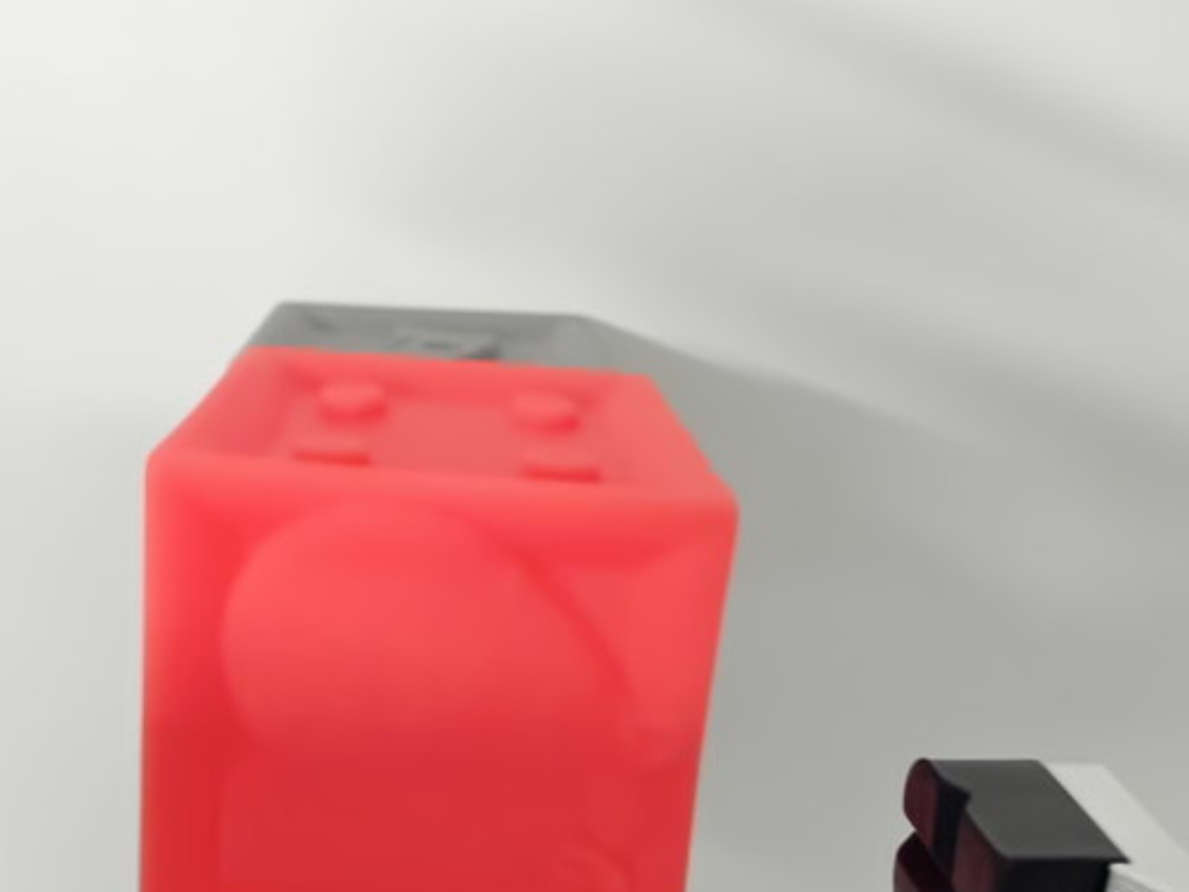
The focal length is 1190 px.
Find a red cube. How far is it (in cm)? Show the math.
Pixel: (439, 580)
Endpoints: (146, 648), (710, 686)
Apparent span = √((710 − 146)² + (686 − 648)²) = 565 px
True span ≈ 5.2 cm
Distance = focal length × true span / apparent span = 1190 × 5.2 / 565 = 11.0 cm
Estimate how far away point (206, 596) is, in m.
0.11
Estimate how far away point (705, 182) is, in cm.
20.2
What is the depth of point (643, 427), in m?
0.13
